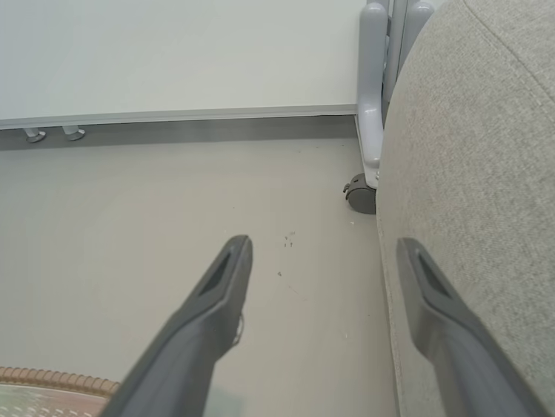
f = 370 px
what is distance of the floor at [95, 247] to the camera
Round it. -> I'd estimate 56 cm.
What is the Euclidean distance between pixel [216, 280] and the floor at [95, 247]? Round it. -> My estimate is 54 cm.
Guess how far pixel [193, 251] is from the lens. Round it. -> That's 53 cm.
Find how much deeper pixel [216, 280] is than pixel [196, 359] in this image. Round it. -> Looks like 2 cm.
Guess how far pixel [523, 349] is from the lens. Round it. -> About 11 cm from the camera.
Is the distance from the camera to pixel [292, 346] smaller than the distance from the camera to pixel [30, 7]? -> Yes.
